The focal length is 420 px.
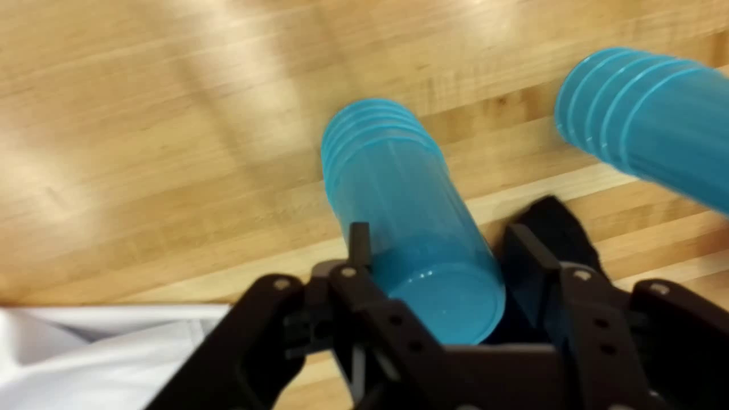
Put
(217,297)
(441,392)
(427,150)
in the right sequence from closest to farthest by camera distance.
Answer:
1. (441,392)
2. (427,150)
3. (217,297)

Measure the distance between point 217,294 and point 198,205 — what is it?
8.5 cm

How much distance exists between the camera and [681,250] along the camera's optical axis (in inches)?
15.12

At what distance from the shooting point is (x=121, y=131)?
27.3 cm

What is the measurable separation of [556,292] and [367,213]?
0.09 meters

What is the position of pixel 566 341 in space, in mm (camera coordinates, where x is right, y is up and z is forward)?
(45, -30, 93)

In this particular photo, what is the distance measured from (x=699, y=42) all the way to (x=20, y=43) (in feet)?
1.43

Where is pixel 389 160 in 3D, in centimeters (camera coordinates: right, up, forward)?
(1.2, 2.2, 20.6)

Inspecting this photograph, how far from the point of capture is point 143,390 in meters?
0.35

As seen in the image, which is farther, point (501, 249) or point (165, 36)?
point (501, 249)

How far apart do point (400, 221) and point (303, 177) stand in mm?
151

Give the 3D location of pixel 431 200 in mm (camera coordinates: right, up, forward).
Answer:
(29, 2, 179)

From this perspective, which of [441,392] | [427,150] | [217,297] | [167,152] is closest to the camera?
[441,392]

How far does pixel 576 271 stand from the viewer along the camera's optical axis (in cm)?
12.5

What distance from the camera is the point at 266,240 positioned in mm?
326

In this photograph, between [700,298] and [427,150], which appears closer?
[700,298]

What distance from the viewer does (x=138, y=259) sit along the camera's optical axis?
0.32m

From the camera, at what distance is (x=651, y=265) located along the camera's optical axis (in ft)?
1.28

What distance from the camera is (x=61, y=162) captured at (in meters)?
0.28

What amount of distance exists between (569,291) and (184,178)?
260 mm

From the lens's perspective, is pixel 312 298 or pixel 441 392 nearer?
pixel 441 392

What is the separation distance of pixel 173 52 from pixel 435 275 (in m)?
0.21

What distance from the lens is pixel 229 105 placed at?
0.898 ft
